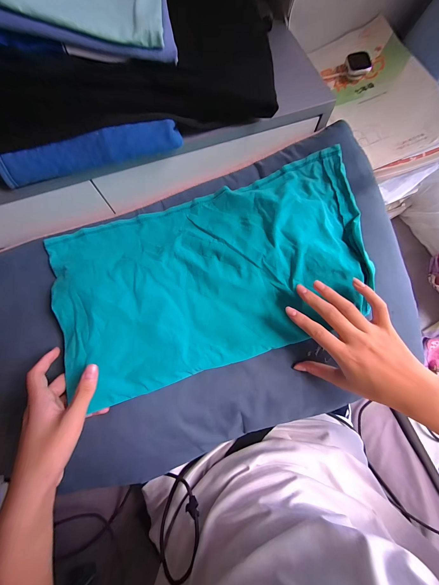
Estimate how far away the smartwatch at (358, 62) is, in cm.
42.3
